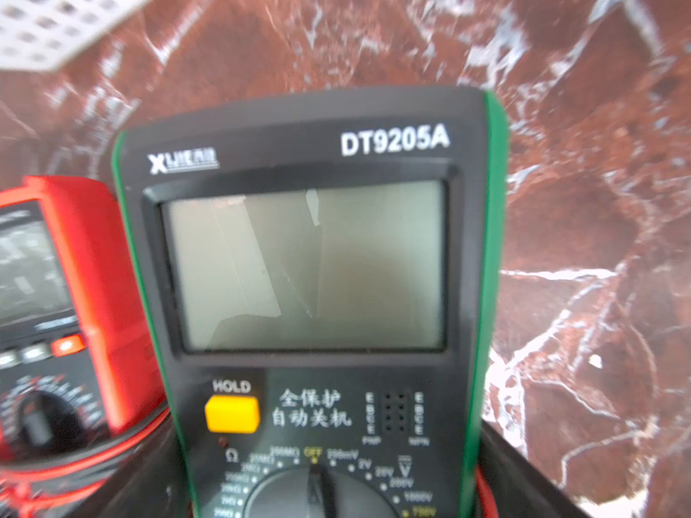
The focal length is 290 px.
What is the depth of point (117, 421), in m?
0.133
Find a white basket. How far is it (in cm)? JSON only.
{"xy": [53, 38], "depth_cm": 13.4}
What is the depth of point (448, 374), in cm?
6.5
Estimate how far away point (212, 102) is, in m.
0.151
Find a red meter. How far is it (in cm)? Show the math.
Pixel: (30, 292)
Opposite edges: (3, 191), (68, 453)
Size in pixels = √((68 − 3)² + (453 − 191)²) = 270 px
True size ≈ 11.1 cm
Depth = focal length × true size ÷ size in pixels = 290 × 11.1 ÷ 270 = 11.9 cm
